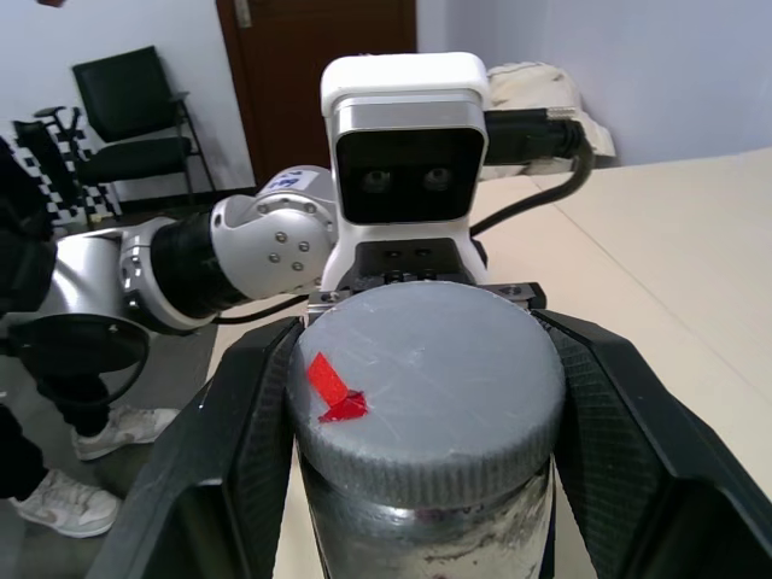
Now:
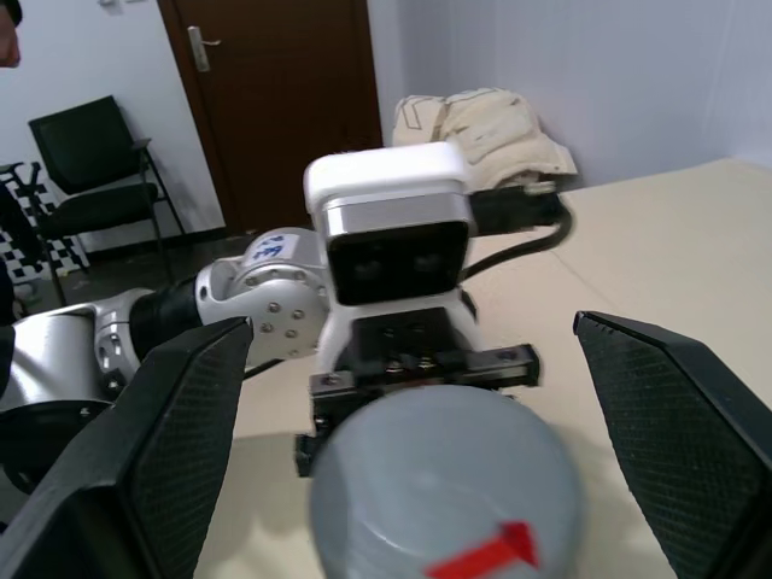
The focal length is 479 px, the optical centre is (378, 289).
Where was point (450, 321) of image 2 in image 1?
[457, 253]
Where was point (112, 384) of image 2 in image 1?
[132, 303]
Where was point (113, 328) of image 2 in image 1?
[136, 251]
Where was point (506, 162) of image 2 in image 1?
hidden
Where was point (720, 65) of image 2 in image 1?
out of view
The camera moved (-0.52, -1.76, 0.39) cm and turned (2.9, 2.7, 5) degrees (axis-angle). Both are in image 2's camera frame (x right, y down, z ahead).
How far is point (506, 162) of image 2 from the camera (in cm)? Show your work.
Match in image 1: hidden, so can't triangulate
Depth ≈ 102.9 cm
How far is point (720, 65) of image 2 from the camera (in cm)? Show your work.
Match in image 1: out of view, so can't triangulate
Depth ≈ 70.5 cm
